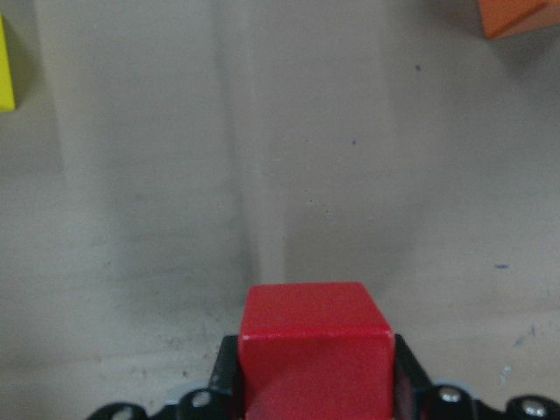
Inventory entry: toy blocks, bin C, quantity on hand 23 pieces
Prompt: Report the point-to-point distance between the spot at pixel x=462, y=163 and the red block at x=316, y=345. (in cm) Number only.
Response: 13.4

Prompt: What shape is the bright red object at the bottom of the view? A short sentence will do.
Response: It is boxy, like a cube.

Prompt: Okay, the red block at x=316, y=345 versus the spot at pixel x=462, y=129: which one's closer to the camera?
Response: red block at x=316, y=345

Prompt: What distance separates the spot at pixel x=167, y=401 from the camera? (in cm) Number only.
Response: 22.4

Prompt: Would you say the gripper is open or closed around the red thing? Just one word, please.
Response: Closed

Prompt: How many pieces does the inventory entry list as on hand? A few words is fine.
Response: 23 pieces

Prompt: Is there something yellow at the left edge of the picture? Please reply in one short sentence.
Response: Yes, a bit of something yellow shows at the left edge.

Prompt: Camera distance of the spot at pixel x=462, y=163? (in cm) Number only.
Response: 20.9

